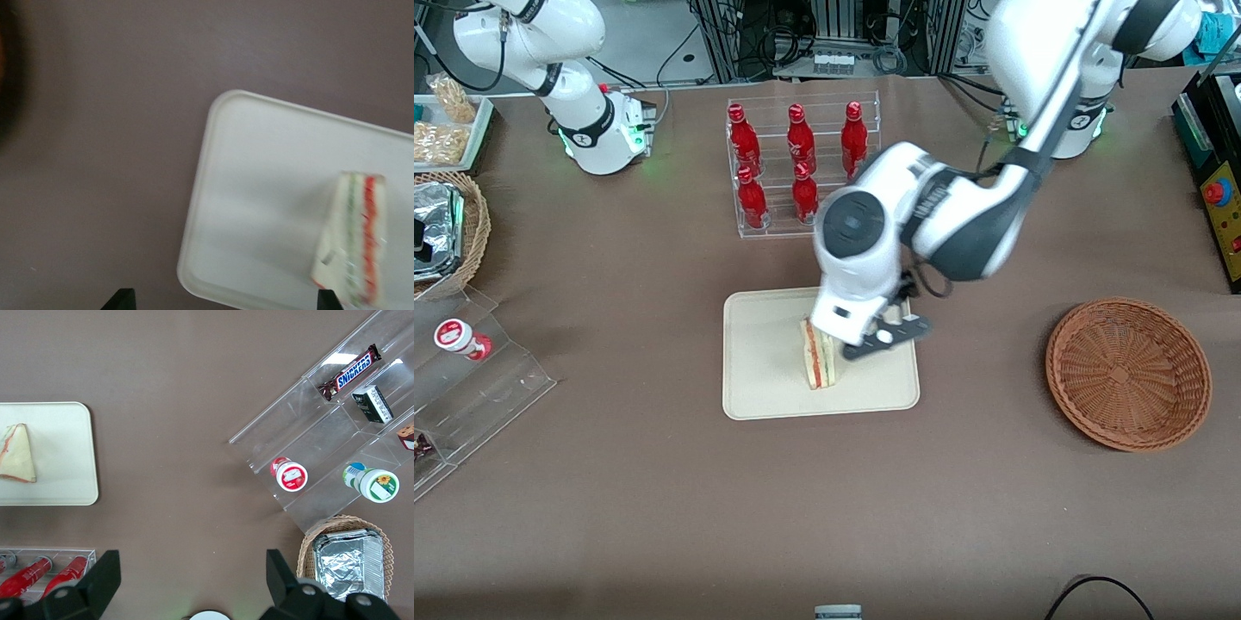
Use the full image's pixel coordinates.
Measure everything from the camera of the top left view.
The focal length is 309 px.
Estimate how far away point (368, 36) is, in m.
0.32
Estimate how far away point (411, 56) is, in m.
0.32
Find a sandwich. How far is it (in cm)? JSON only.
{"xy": [356, 239], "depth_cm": 33.6}
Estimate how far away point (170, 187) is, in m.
0.39
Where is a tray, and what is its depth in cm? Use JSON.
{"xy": [258, 206], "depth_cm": 37.8}
